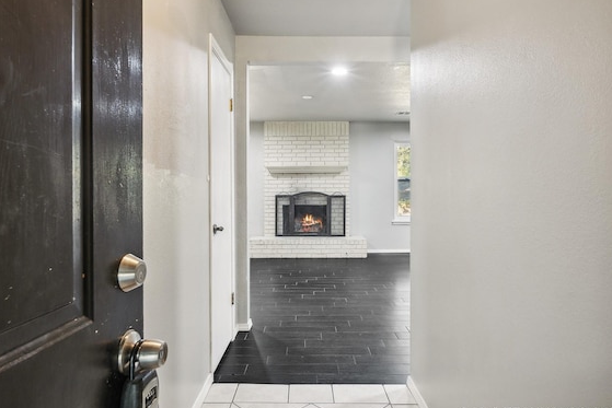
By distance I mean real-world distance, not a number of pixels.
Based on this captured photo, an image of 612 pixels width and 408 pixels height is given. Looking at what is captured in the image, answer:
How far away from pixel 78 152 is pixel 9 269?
178mm

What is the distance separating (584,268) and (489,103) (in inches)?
24.4

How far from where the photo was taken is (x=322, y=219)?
700 centimetres

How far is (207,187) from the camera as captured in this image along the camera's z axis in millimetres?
2207

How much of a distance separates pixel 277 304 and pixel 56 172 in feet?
11.8

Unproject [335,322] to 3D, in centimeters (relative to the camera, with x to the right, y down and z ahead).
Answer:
(26, 105, 337)

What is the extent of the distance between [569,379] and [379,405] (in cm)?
138

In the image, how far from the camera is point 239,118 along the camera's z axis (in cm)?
308

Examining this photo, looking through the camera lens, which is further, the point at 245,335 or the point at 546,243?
the point at 245,335

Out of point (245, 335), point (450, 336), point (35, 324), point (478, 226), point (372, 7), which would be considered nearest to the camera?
point (35, 324)

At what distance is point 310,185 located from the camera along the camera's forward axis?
696 cm

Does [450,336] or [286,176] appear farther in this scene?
[286,176]

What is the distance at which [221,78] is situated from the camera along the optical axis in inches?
102

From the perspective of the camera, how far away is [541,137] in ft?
3.16

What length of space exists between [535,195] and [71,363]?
107cm

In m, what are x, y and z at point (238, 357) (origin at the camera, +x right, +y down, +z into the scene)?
(-0.47, 1.07, 2.68)

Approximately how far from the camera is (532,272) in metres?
1.02

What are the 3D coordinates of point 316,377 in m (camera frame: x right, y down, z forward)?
(0.07, 1.08, 2.37)

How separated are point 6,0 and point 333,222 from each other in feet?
21.7

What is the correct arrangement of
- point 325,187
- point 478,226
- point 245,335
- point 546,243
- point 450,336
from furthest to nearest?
point 325,187, point 245,335, point 450,336, point 478,226, point 546,243

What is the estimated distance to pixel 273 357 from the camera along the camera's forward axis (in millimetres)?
2665

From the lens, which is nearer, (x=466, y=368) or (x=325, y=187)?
(x=466, y=368)

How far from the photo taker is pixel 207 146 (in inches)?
86.3
